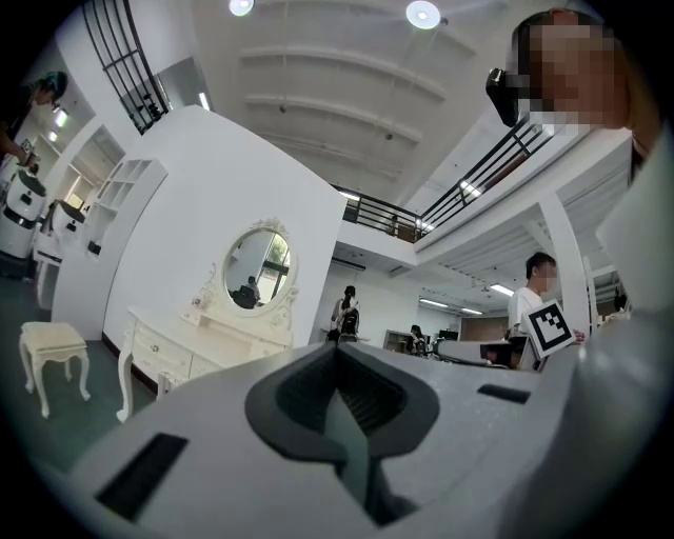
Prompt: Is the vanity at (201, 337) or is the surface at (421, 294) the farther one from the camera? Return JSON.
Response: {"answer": "surface at (421, 294)"}

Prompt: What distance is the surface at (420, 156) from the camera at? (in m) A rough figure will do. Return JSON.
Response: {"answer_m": 4.0}

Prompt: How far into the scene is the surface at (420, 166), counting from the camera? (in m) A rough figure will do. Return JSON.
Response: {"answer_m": 4.0}

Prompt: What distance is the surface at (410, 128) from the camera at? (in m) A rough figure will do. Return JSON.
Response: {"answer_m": 3.6}

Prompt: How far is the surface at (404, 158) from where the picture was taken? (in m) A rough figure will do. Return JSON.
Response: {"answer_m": 4.5}

